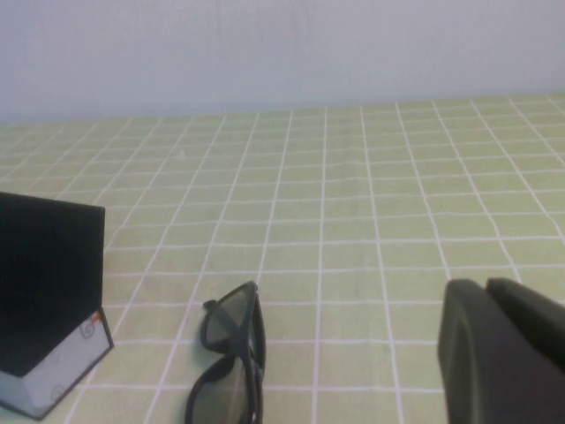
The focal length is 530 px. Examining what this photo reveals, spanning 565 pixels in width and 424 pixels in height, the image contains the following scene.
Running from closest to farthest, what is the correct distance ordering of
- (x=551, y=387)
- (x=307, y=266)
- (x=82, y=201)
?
1. (x=551, y=387)
2. (x=307, y=266)
3. (x=82, y=201)

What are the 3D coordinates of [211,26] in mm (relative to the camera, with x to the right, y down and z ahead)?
(-98, -279, 762)

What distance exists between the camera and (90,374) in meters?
0.362

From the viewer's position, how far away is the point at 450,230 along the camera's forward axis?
0.489m

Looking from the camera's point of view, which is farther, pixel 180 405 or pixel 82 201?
pixel 82 201

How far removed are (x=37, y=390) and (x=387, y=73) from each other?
63.9 cm

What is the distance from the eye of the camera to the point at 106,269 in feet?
1.549

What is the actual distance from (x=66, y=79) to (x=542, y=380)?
33.92 inches

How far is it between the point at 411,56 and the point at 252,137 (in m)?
0.257

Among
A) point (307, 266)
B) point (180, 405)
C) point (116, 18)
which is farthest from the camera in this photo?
point (116, 18)

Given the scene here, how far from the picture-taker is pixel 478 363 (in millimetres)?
77

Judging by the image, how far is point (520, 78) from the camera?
30.99 inches

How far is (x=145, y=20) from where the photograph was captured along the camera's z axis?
76.4cm

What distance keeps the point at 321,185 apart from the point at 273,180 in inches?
2.33

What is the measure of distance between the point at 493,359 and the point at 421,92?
2.545 feet

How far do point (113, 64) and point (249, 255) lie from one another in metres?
0.471

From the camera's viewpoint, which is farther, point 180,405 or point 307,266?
point 307,266

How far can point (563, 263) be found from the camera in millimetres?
432

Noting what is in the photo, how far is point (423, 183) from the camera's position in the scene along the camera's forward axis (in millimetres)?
578

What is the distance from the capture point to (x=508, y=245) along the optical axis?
0.460 meters

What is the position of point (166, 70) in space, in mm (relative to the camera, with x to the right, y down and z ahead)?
(-169, -228, 798)

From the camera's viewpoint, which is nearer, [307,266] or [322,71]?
[307,266]

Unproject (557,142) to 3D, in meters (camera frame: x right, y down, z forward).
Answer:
(0.328, -0.096, 0.639)
